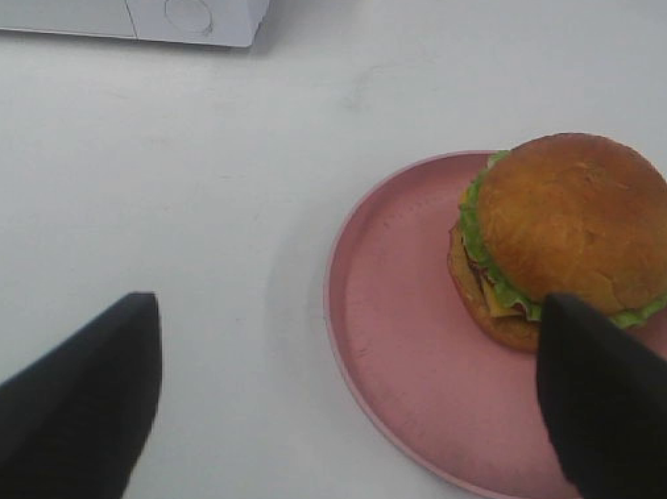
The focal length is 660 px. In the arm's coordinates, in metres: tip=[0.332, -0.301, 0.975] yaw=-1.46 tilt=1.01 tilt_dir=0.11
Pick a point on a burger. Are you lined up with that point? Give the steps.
Burger: at (576, 224)
Spot straight below the gripper: below the image
Error right in the image ≈ 0.110 m
Error up in the image ≈ 0.115 m
Image right, in the arm's axes = (cos(yaw), sin(yaw)) = (cos(-1.46), sin(-1.46)) = (0.111, -0.994)
Image up, in the arm's axes = (-sin(yaw), cos(yaw)) = (0.994, 0.111)
Move = error right × image right + error up × image up = 0.110 × (0.111, -0.994) + 0.115 × (0.994, 0.111) = (0.127, -0.097) m
Target = tip + move = (0.332, -0.301) + (0.127, -0.097) = (0.459, -0.398) m
Distance to move = √(0.127² + (-0.097)²) = 0.160 m
Lined up (within 0.02 m)? 0.160 ≥ 0.02, so no
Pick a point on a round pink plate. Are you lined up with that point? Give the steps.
Round pink plate: at (392, 312)
Spot straight below the gripper: below the image
Error right in the image ≈ 0.031 m
Error up in the image ≈ 0.117 m
Image right, in the arm's axes = (cos(yaw), sin(yaw)) = (cos(-1.46), sin(-1.46)) = (0.111, -0.994)
Image up, in the arm's axes = (-sin(yaw), cos(yaw)) = (0.994, 0.111)
Move = error right × image right + error up × image up = 0.031 × (0.111, -0.994) + 0.117 × (0.994, 0.111) = (0.120, -0.018) m
Target = tip + move = (0.332, -0.301) + (0.120, -0.018) = (0.452, -0.319) m
Distance to move = √(0.120² + (-0.018)²) = 0.121 m
Lined up (within 0.02 m)? 0.121 ≥ 0.02, so no
